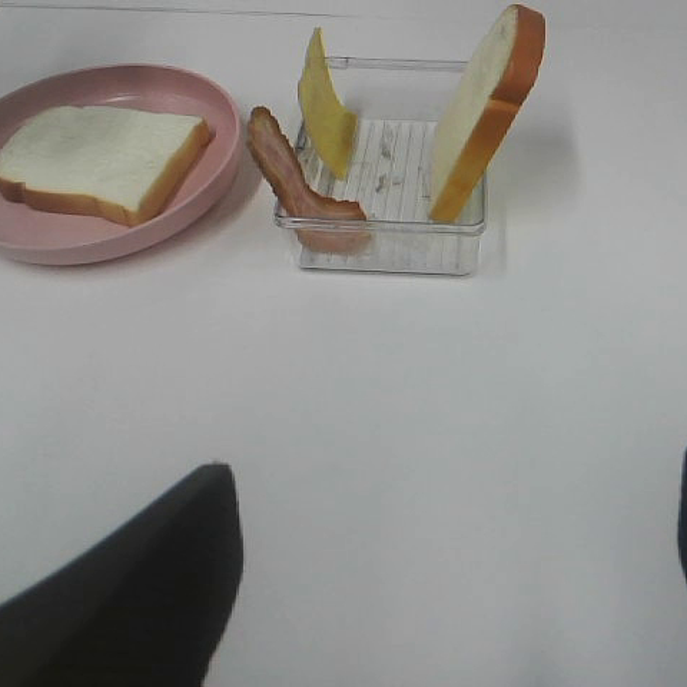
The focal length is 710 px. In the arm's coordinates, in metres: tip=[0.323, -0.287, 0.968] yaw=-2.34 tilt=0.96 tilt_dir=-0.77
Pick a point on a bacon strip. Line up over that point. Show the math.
Bacon strip: pixel (269, 146)
Going straight down, the gripper lands: below the image
Offset right in the image ≈ -0.102 m
Offset up in the image ≈ 0.291 m
Image right, in the arm's axes = (cos(yaw), sin(yaw)) = (cos(-2.34), sin(-2.34)) = (-0.696, -0.718)
Image up, in the arm's axes = (-sin(yaw), cos(yaw)) = (0.718, -0.696)
Move = offset right × image right + offset up × image up = -0.102 × (-0.696, -0.718) + 0.291 × (0.718, -0.696) = (0.280, -0.129) m
Goal = tip + move = (0.323, -0.287) + (0.280, -0.129) = (0.603, -0.416) m
Length of the move = √(0.280² + (-0.129)²) = 0.308 m
Lined up before the move (within 0.02 m)? 0.308 ≥ 0.02, so no
